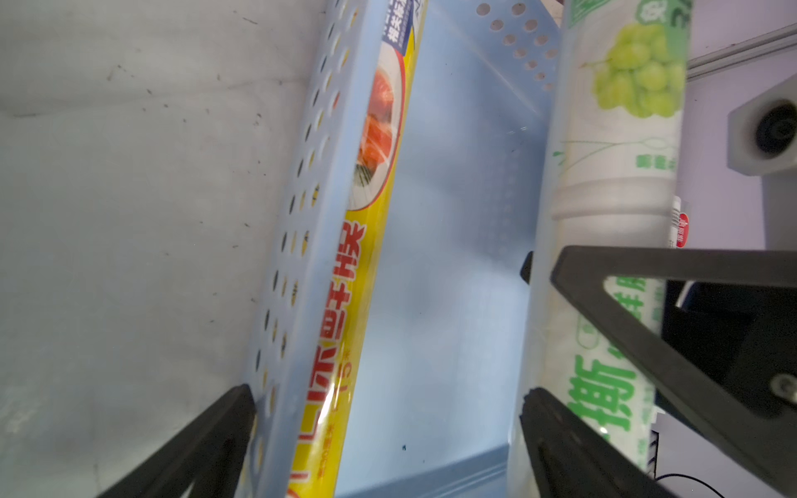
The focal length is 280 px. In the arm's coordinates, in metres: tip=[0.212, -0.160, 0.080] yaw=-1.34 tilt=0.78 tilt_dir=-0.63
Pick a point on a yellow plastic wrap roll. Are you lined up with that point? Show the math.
Yellow plastic wrap roll: pixel (344, 310)
Where the gripper would land if lowered vertically: (353, 373)
Offset right in the picture ≈ -0.005 m
Offset up in the picture ≈ 0.026 m
Picture right, in the arm's axes = (cos(yaw), sin(yaw)) = (cos(-1.34), sin(-1.34)) = (0.229, -0.973)
Picture up, in the arm's axes = (-sin(yaw), cos(yaw)) = (0.973, 0.229)
Move = offset right * picture right + offset up * picture up = -0.005 * (0.229, -0.973) + 0.026 * (0.973, 0.229) = (0.024, 0.011) m
Goal = tip + move = (0.212, -0.160) + (0.024, 0.011) = (0.236, -0.149) m
Length of the move = sqrt(0.024^2 + 0.011^2) = 0.026 m
Lined up (within 0.02 m)? 0.026 >= 0.02, so no
